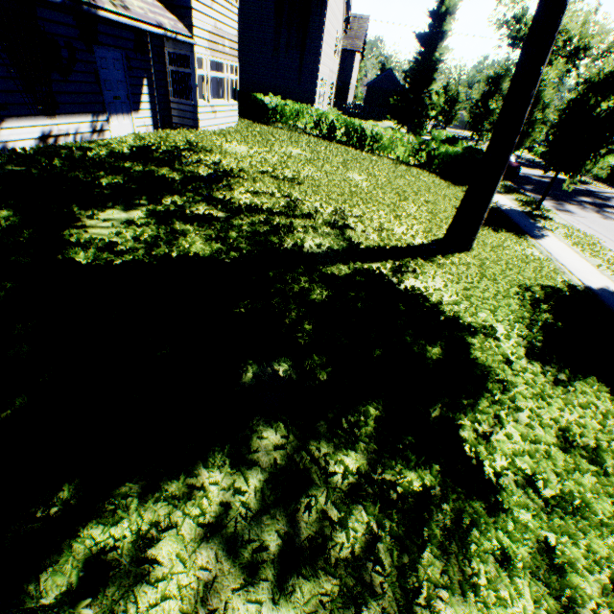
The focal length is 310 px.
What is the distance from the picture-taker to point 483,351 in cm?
481

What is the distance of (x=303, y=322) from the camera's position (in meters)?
4.16

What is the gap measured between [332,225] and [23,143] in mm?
7516

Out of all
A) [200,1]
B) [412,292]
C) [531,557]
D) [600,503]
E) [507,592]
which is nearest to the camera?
[507,592]

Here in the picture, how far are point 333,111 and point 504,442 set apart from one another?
1198 inches

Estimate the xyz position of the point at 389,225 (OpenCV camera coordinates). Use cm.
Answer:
(233, -230, 873)

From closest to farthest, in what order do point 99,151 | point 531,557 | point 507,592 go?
point 507,592
point 531,557
point 99,151

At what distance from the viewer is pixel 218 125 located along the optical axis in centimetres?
1375

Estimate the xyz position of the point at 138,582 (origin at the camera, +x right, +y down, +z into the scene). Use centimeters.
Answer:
(-103, 169, 188)

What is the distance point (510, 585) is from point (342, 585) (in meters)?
1.39

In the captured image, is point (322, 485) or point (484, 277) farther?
point (484, 277)

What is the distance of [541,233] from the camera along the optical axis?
12.4 m

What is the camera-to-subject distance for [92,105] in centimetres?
874

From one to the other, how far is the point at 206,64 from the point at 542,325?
14205 millimetres

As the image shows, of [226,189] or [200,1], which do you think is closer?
[226,189]

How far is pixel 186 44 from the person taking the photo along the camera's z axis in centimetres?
1088

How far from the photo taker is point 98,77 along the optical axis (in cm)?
873

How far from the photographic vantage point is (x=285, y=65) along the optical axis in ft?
69.5

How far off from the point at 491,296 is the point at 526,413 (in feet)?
11.4

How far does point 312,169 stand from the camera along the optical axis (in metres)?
11.8

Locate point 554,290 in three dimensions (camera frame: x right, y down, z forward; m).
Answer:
(6.39, -0.43, 7.94)

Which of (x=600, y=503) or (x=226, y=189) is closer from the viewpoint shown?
(x=600, y=503)

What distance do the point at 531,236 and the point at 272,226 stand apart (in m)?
10.9
